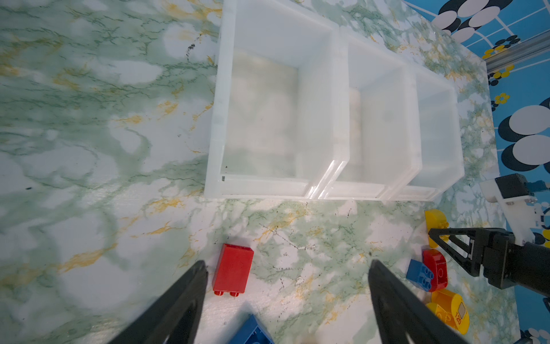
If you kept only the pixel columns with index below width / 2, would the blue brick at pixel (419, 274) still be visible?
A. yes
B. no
B. no
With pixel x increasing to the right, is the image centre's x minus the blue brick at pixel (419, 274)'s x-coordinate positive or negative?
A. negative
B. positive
A. negative
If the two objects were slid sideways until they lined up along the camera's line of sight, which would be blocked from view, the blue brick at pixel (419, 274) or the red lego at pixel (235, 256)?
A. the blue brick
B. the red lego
A. the blue brick
